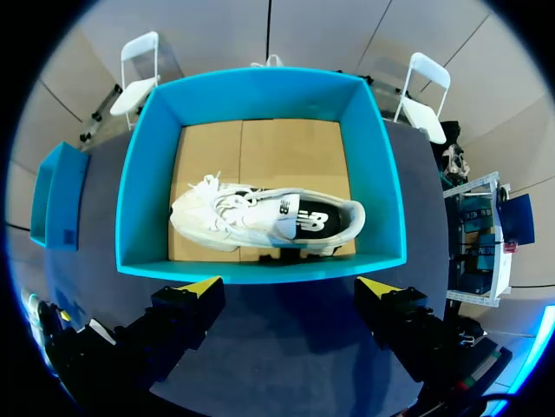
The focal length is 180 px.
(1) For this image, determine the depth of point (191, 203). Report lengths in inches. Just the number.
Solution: 9.4
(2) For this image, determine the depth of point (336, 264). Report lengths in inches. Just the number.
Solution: 8.5
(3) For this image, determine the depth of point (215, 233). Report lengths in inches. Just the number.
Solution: 9.1
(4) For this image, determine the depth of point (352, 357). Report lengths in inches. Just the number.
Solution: 11.3
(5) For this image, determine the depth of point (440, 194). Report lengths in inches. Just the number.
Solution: 15.0
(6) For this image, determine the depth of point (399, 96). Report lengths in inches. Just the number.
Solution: 58.9
